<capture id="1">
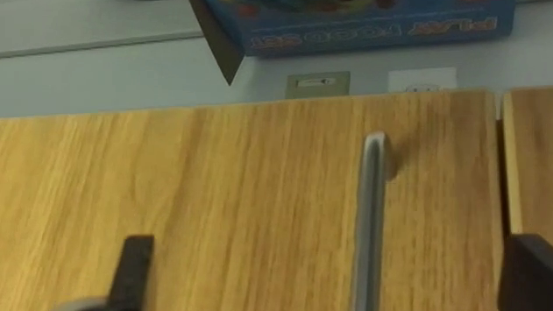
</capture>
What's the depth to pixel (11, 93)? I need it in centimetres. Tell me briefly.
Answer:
Pixel (11, 93) has a depth from the camera of 87.5 centimetres.
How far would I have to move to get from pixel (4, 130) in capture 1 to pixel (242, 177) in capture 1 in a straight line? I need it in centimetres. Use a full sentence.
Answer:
The distance separating pixel (4, 130) in capture 1 and pixel (242, 177) in capture 1 is roughly 13.0 centimetres.
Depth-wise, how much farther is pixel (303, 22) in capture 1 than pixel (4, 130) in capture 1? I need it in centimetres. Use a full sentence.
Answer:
The depth of pixel (303, 22) in capture 1 exceeds that of pixel (4, 130) in capture 1 by 37.9 centimetres.
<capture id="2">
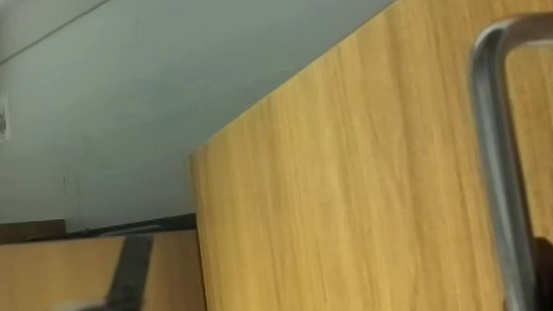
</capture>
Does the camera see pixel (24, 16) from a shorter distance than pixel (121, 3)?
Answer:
Nope.
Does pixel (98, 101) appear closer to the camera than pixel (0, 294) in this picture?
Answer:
Nope.
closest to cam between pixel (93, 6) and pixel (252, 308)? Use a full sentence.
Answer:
Between pixel (252, 308) and pixel (93, 6), the nearer to the camera turns out to be pixel (252, 308).
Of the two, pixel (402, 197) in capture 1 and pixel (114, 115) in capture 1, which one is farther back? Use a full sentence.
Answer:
As for pixel (402, 197) in capture 1 and pixel (114, 115) in capture 1, the farther away is pixel (114, 115) in capture 1.
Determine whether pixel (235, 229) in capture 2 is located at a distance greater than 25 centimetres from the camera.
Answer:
Yep.
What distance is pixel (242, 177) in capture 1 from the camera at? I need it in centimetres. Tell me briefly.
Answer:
Pixel (242, 177) in capture 1 sits 25.8 centimetres from the camera.
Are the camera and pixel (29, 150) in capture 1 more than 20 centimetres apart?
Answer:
Yep.
